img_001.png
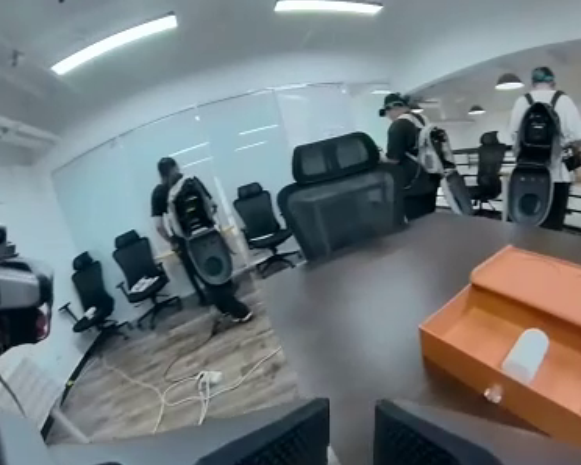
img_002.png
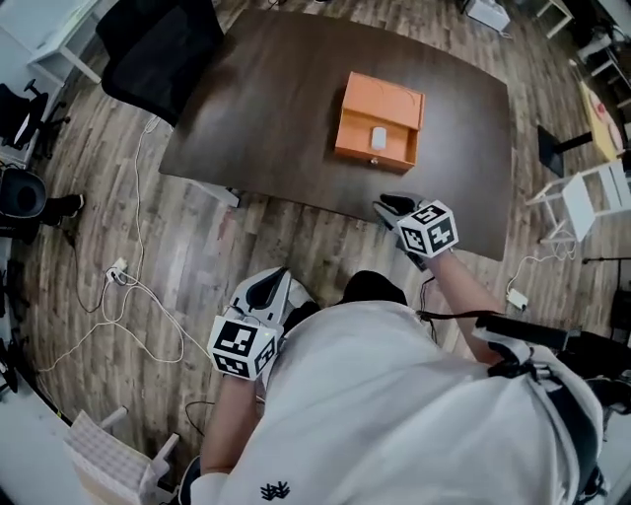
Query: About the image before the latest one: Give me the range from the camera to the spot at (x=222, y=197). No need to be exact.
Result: Looking through the camera, the spot at (x=222, y=197) is about 3.4 meters away.
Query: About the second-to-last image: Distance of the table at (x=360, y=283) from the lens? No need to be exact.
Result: By my estimate, the table at (x=360, y=283) is 0.5 meters from the camera.
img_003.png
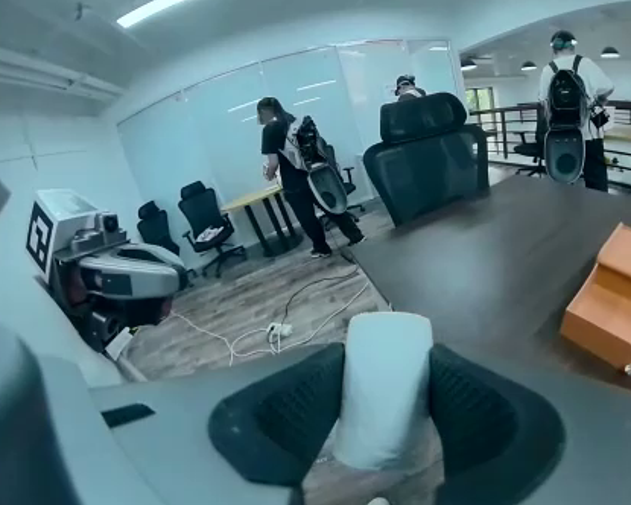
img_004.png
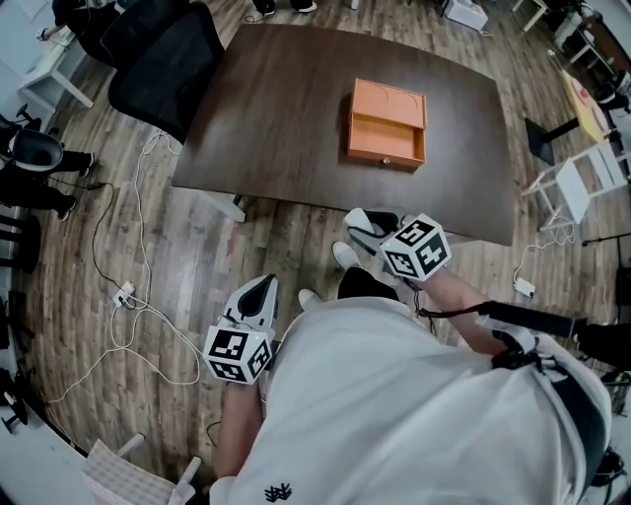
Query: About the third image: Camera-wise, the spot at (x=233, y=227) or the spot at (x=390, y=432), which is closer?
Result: In the comparison between the spot at (x=233, y=227) and the spot at (x=390, y=432), the closer to the camera is the spot at (x=390, y=432).
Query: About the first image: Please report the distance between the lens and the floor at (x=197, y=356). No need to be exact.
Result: Looking through the camera, the floor at (x=197, y=356) is about 1.8 meters away.
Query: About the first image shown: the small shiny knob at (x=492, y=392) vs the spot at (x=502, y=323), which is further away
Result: Comparing the spot at (x=502, y=323) and the small shiny knob at (x=492, y=392), the more distant object is the spot at (x=502, y=323).
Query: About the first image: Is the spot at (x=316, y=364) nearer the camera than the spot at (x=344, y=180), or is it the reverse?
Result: Of the two, the spot at (x=316, y=364) and the spot at (x=344, y=180), the one nearest the camera is the spot at (x=316, y=364).
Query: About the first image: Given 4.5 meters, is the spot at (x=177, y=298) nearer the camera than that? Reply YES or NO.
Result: YES
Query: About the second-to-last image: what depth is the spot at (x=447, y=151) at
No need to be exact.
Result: The camera is separated from the spot at (x=447, y=151) by 0.7 meters.
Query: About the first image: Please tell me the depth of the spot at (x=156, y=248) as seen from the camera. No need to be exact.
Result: The camera depth at the spot at (x=156, y=248) is 3.2 meters.
